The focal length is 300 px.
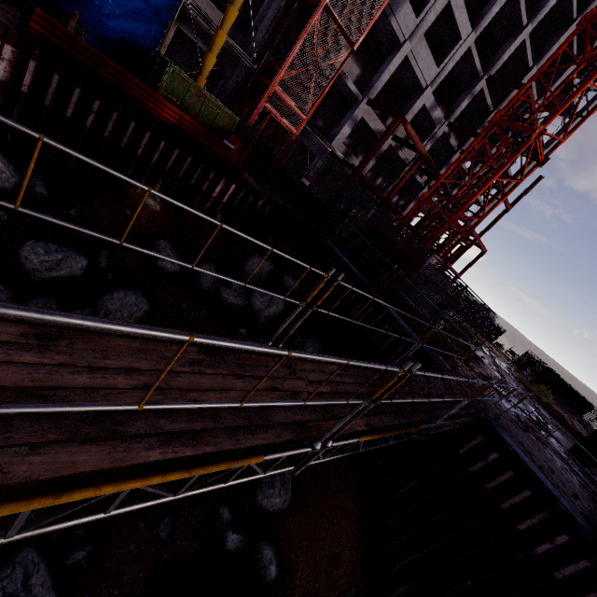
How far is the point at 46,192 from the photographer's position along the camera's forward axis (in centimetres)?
904

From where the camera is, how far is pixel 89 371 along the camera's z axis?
222 centimetres

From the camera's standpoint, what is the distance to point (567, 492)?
8703 millimetres

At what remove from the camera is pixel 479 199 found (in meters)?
35.0

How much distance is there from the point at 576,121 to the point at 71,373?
158 feet

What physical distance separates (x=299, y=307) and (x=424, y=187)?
30.3 m

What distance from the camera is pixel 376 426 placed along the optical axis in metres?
4.38

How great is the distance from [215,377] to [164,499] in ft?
3.44

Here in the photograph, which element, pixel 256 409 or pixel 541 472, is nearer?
pixel 256 409

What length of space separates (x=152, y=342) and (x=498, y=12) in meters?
34.6

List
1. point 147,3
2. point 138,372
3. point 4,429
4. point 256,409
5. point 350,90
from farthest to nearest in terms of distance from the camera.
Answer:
point 350,90, point 147,3, point 256,409, point 138,372, point 4,429

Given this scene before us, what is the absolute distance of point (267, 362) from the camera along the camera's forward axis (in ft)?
12.6

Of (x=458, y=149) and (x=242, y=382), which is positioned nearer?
(x=242, y=382)

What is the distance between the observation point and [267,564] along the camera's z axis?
7887 mm

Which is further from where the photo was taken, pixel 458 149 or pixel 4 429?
pixel 458 149

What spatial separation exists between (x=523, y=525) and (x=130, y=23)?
21779 mm

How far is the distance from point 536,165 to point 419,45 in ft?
38.3

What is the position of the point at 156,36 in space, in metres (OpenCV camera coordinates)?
(-6.15, -11.31, 12.90)

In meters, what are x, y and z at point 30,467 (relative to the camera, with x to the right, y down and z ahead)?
(-1.47, 0.93, 1.64)

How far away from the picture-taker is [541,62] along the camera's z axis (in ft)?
82.2

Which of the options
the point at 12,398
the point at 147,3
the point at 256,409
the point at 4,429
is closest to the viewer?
the point at 4,429

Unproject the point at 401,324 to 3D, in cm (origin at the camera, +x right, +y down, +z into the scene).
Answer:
(393, 98, 1139)

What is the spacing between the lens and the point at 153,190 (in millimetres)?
2195
